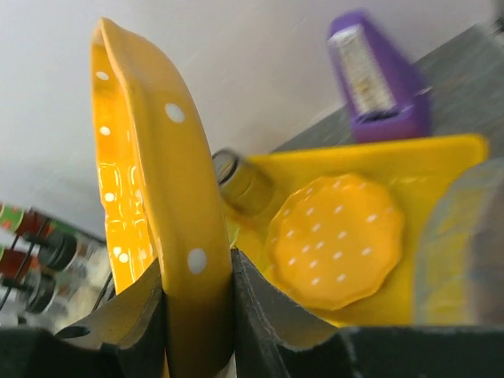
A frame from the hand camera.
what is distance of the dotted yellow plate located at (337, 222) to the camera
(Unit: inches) Around 21.6 inches.
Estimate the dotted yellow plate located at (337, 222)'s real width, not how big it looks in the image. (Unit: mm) I'd estimate 193 millimeters.
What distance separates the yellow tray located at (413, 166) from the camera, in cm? Approximately 49.1 centimeters.
